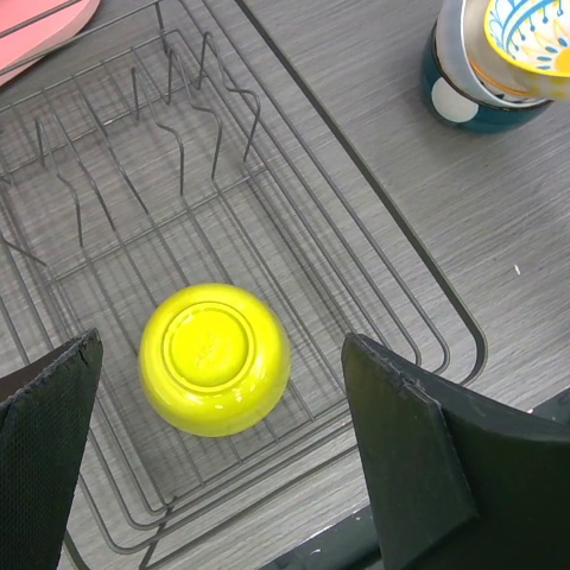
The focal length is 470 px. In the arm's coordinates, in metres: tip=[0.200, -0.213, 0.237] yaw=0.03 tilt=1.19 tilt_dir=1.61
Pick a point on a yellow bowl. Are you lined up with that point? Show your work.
Yellow bowl: pixel (214, 350)
Where the gripper would land if lowered vertically: (237, 389)
Offset right in the image: about -0.014 m
Offset up in the image: about 0.024 m
Image right, in the arm's axes = (cos(yaw), sin(yaw)) = (cos(0.03), sin(0.03)) = (1.000, 0.030)
Image up, in the arm's axes = (-sin(yaw), cos(yaw)) = (-0.030, 1.000)
Move = offset right * image right + offset up * image up = -0.014 * (1.000, 0.030) + 0.024 * (-0.030, 1.000) = (-0.015, 0.024) m
Target = tip + move = (0.200, -0.213) + (-0.015, 0.024) = (0.185, -0.189) m
Distance to move = sqrt((-0.015)^2 + 0.024^2) = 0.028 m
Lined up (within 0.02 m)? 0.028 >= 0.02, so no
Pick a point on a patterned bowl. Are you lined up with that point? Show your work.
Patterned bowl: pixel (557, 44)
Where the gripper would land if lowered vertically: (237, 389)
Offset right in the image: about 0.226 m
Offset up in the image: about 0.229 m
Image right, in the arm's axes = (cos(yaw), sin(yaw)) = (cos(0.03), sin(0.03)) = (1.000, 0.030)
Image up, in the arm's axes = (-sin(yaw), cos(yaw)) = (-0.030, 1.000)
Move = offset right * image right + offset up * image up = 0.226 * (1.000, 0.030) + 0.229 * (-0.030, 1.000) = (0.219, 0.236) m
Target = tip + move = (0.200, -0.213) + (0.219, 0.236) = (0.419, 0.023) m
Distance to move = sqrt(0.219^2 + 0.236^2) = 0.322 m
Lined up (within 0.02 m)? 0.322 >= 0.02, so no
